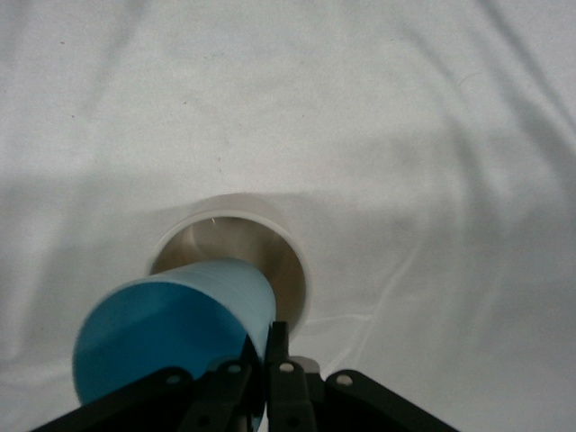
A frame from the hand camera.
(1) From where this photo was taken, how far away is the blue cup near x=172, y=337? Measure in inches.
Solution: 7.5 inches.
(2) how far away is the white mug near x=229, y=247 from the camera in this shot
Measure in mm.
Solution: 267 millimeters.
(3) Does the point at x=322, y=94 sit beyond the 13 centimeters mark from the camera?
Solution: Yes.
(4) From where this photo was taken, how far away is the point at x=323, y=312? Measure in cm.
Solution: 29.3 centimeters.
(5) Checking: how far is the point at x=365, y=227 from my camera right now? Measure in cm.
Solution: 28.0 centimeters.
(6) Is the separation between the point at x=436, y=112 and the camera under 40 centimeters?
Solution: Yes.
